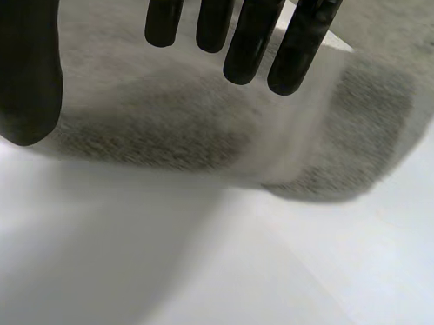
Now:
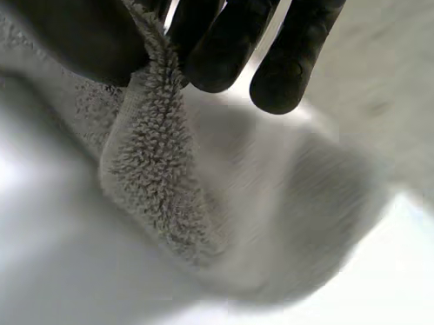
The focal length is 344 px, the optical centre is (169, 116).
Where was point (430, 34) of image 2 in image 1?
out of view
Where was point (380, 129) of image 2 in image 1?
[433, 68]
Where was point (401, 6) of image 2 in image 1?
out of view
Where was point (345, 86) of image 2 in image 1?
[397, 25]
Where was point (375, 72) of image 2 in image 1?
[431, 8]
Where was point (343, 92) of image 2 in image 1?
[394, 31]
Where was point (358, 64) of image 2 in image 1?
[412, 1]
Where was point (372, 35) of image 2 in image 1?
out of view
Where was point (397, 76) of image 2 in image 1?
out of view
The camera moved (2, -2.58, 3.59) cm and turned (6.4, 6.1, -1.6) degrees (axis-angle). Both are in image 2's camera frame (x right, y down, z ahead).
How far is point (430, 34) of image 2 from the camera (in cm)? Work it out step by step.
Same point in image 1: out of view, so can't triangulate
Depth by eye ≈ 52.1 cm
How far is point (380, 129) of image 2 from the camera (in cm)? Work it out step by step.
Same point in image 1: (433, 68)
Lens distortion: too large to triangulate
Depth by eye ≈ 57.3 cm
